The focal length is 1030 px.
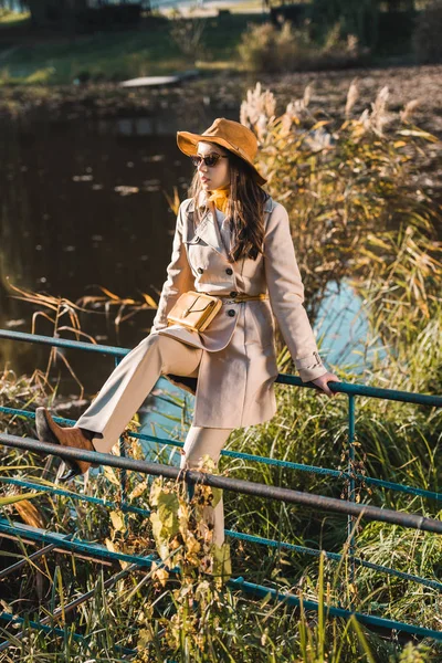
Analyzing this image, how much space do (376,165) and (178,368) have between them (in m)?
3.28

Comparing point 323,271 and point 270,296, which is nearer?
point 270,296

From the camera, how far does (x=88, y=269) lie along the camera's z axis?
8820 millimetres

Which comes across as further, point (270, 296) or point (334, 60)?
point (334, 60)

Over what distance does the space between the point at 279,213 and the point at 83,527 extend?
131cm

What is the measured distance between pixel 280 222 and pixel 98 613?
3.84ft

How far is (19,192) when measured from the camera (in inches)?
472

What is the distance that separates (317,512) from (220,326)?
145 centimetres

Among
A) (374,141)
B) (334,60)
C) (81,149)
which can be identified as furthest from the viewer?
(334,60)

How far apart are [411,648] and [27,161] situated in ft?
42.1

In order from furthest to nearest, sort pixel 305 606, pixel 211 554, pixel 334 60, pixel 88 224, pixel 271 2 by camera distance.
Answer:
pixel 271 2 > pixel 334 60 > pixel 88 224 > pixel 305 606 > pixel 211 554

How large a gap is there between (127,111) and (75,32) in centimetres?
1534

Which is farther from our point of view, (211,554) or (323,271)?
(323,271)

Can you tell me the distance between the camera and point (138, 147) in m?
14.4

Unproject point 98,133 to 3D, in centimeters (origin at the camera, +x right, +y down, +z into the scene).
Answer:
(-192, -311, 1620)

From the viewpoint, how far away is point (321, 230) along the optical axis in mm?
5961

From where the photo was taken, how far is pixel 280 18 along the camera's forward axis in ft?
89.0

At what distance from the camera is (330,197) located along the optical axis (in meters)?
5.92

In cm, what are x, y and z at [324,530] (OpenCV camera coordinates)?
(40, 77, 401)

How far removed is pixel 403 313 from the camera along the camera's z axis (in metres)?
5.64

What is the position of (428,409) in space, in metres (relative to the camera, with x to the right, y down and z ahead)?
(0.96, 0.36, 4.76)

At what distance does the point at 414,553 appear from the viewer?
135 inches

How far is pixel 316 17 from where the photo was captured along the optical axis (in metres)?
27.9
